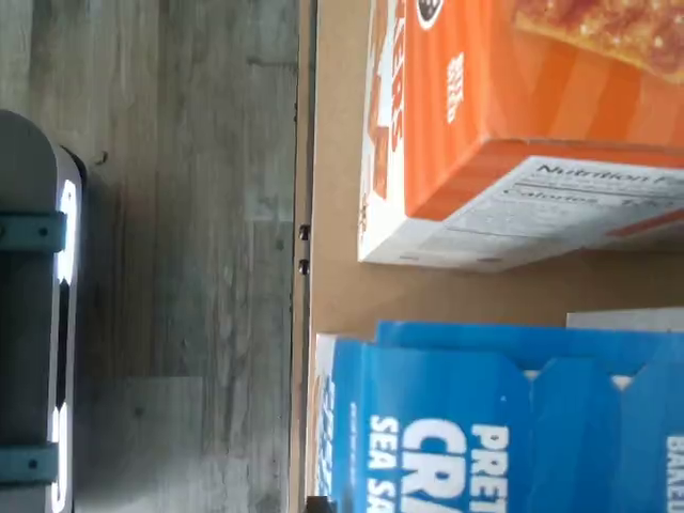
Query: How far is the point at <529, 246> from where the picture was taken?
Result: around 22.9 centimetres
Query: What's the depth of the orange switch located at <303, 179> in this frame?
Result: I don't see any orange switch in this image.
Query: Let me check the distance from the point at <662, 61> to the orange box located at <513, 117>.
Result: around 2.9 centimetres
